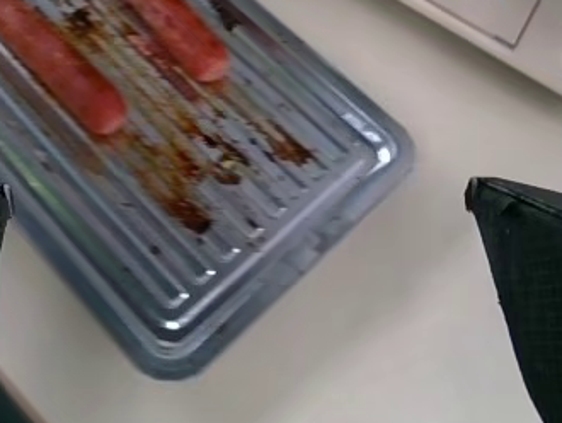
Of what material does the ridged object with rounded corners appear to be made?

It appears to be made of metal.

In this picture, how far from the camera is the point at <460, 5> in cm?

about 33.1 cm

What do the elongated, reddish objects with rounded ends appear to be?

They appear to be sausages or hot dogs.

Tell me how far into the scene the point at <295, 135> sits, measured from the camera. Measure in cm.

about 27.8 cm

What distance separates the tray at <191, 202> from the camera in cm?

about 25.3 cm

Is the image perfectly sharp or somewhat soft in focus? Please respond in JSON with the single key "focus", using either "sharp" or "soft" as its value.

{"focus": "soft"}

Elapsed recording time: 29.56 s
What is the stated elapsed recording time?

29.56 s

